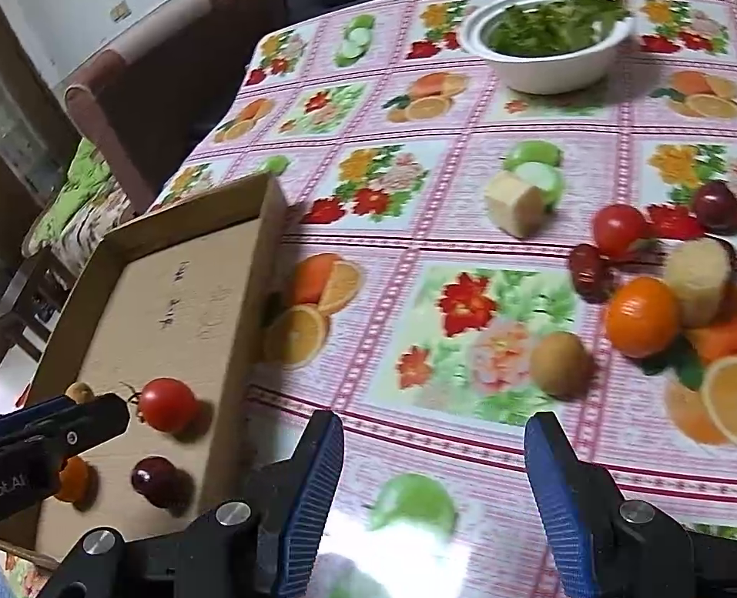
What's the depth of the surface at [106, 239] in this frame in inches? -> 16.3 inches
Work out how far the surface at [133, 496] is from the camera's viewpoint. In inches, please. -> 9.6 inches
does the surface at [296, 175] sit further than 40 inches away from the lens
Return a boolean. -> False
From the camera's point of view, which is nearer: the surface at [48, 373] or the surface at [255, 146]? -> The surface at [48, 373]
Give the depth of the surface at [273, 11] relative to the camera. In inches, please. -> 62.9 inches
